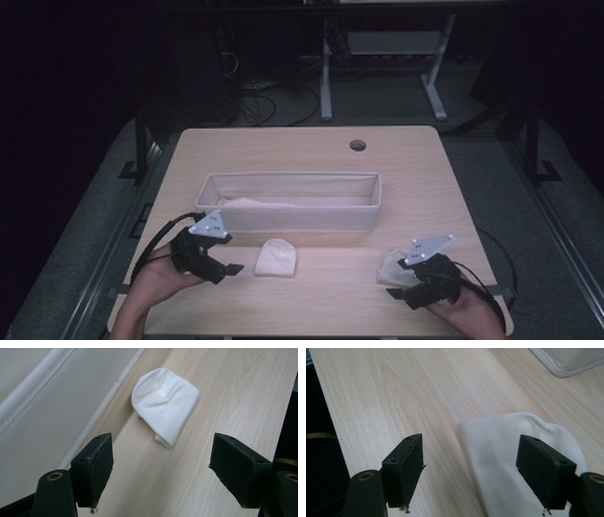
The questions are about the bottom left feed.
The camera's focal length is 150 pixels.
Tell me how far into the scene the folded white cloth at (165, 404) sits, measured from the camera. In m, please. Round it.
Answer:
0.20 m.
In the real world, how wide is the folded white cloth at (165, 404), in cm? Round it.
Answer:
8 cm.
